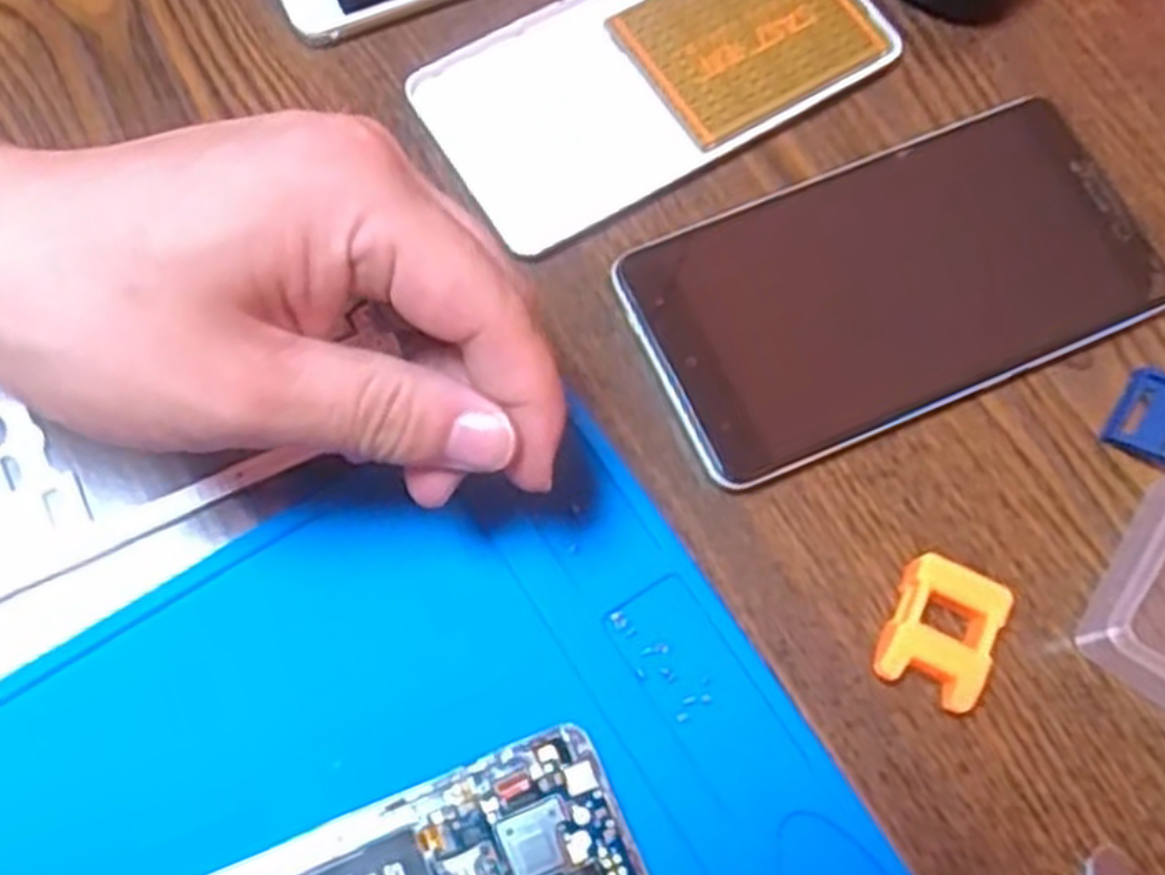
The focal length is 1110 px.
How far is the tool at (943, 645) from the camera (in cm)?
28.8
